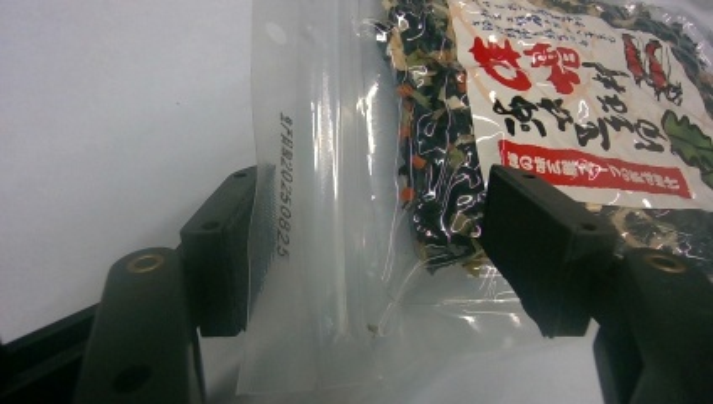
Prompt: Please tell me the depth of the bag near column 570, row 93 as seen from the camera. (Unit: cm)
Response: 13.9 cm.

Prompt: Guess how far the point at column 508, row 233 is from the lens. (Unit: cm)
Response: 9.0 cm.

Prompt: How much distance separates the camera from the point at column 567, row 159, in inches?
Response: 4.9 in.

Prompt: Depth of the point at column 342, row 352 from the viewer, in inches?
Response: 3.9 in.

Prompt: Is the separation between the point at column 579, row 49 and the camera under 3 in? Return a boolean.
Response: False

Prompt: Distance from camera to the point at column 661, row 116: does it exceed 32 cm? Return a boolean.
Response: False

